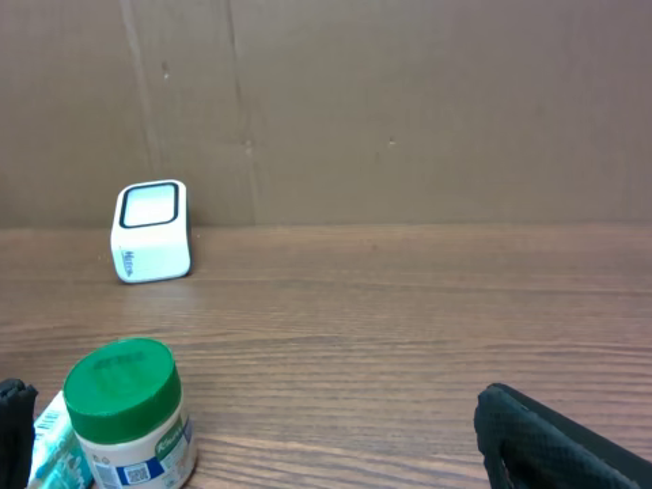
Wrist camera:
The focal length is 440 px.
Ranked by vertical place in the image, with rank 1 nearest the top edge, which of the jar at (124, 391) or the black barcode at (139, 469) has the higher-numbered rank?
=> the black barcode
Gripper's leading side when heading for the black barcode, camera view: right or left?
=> left
